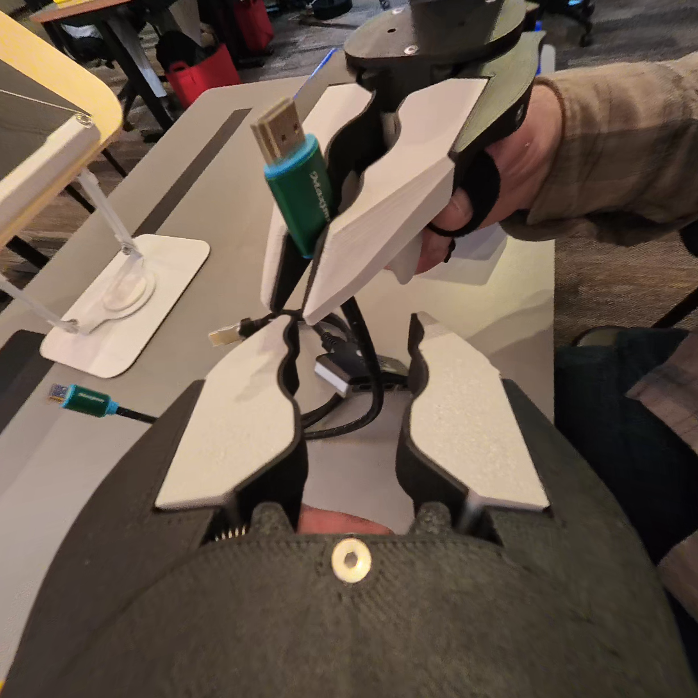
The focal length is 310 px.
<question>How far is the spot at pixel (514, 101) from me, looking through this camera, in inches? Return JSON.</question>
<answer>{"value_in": 3.8}</answer>
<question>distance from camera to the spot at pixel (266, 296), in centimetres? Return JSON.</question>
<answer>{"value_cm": 9.9}</answer>
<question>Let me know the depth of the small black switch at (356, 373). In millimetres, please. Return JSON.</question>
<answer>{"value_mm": 229}</answer>
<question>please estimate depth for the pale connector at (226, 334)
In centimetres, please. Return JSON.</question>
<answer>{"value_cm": 34.1}</answer>
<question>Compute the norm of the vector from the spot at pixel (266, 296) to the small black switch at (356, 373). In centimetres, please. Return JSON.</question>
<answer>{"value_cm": 13.8}</answer>
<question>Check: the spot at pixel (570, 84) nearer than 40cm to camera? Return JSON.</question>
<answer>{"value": true}</answer>
